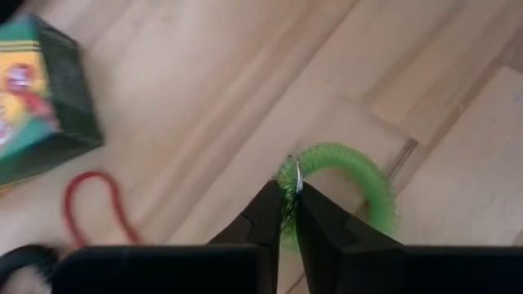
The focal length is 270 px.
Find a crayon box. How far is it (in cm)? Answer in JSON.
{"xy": [37, 98], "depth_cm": 12.6}
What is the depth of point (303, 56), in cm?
13.7
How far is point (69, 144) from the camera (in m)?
0.133
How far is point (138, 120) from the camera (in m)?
0.145
